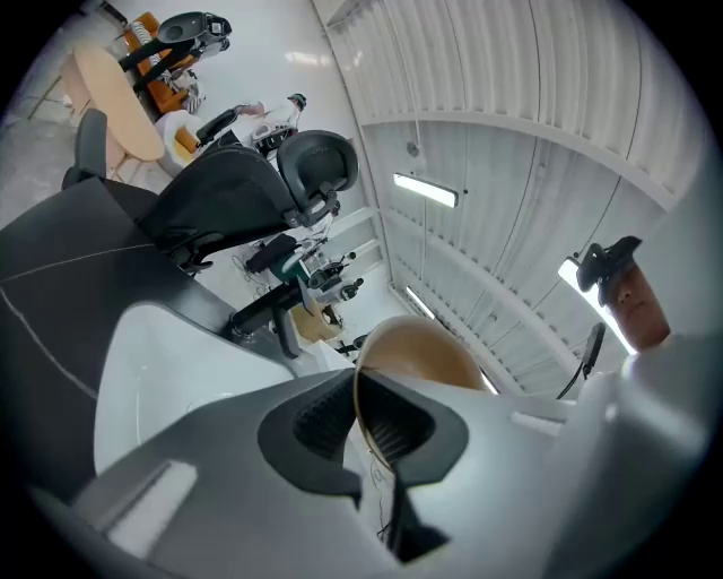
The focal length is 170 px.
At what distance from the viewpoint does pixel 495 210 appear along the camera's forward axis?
153.0cm

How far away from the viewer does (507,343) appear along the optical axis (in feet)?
7.377

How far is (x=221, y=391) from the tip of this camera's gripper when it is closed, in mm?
277

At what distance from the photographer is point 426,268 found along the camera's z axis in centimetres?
368.7

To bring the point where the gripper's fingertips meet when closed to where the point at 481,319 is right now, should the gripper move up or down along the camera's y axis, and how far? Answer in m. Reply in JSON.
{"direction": "down", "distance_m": 0.597}

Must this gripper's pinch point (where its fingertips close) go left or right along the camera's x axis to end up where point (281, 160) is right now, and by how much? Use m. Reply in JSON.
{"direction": "left", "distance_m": 0.142}

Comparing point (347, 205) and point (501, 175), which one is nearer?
point (501, 175)

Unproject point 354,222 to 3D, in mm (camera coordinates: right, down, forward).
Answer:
(-69, -1432, 3811)

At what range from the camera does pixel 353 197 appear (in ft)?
11.626

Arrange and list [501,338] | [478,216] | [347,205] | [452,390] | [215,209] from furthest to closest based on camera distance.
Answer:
1. [347,205]
2. [501,338]
3. [478,216]
4. [215,209]
5. [452,390]

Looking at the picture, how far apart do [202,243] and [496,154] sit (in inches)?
89.77

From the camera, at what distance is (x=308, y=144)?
27.1 centimetres

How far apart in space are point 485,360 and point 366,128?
16.214 feet

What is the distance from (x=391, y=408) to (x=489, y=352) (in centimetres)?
398.7

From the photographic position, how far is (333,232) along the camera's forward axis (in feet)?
12.277

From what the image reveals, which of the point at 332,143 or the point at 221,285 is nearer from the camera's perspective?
the point at 332,143

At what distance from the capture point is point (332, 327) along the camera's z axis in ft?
9.614

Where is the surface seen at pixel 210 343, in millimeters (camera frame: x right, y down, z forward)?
(-262, 106, 242)

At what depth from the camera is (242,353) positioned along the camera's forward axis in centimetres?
30.9

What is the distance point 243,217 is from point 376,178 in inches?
139.48

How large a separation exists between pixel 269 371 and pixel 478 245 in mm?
2649

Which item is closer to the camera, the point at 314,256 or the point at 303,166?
the point at 303,166

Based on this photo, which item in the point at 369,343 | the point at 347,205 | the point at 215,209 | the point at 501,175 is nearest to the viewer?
the point at 369,343

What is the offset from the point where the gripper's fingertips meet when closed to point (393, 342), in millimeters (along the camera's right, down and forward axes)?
(22, -5, 25)

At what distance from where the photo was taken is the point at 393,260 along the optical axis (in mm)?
4587

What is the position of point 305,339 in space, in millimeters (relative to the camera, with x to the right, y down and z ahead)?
(-859, 930, 2705)

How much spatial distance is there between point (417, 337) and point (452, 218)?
2692 millimetres
